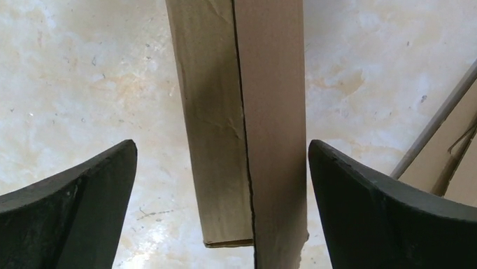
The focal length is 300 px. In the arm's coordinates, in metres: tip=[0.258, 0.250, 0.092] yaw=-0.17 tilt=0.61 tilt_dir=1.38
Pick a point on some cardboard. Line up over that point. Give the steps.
Cardboard: at (426, 174)
Going straight down, the gripper lands at: (222, 144)
Offset right in the image ≈ 0.162 m
Offset up in the image ≈ -0.056 m
Image right, in the arm's axes = (cos(yaw), sin(yaw)) = (cos(-0.17), sin(-0.17)) = (0.986, -0.169)
Image up, in the arm's axes = (-sin(yaw), cos(yaw)) = (0.169, 0.986)
Move = offset right × image right + offset up × image up = 0.162 × (0.986, -0.169) + (-0.056) × (0.169, 0.986) = (0.150, -0.083) m
Goal = tip + move = (0.258, 0.250) + (0.150, -0.083) = (0.408, 0.167) m
Distance to move = √(0.150² + (-0.083)²) = 0.171 m
Lined up before moving (within 0.02 m)? 0.171 ≥ 0.02, so no
